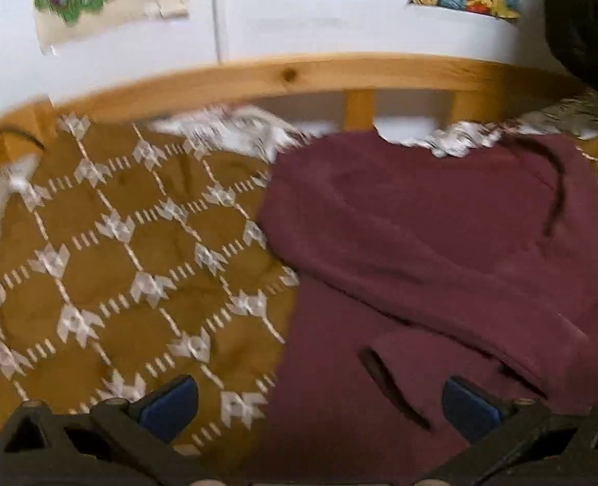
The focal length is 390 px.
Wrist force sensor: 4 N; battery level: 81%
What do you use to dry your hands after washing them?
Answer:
A towel
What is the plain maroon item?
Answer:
A piece of clothing
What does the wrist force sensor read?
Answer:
4 N
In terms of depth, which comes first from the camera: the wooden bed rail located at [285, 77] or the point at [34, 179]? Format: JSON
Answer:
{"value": "point at [34, 179]"}
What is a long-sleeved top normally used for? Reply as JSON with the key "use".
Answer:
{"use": "wearing on the upper body"}
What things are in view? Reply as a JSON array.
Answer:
["maroon garment", "patterned mustard fabric", "wooden rail", "white wall", "gripper fingers"]
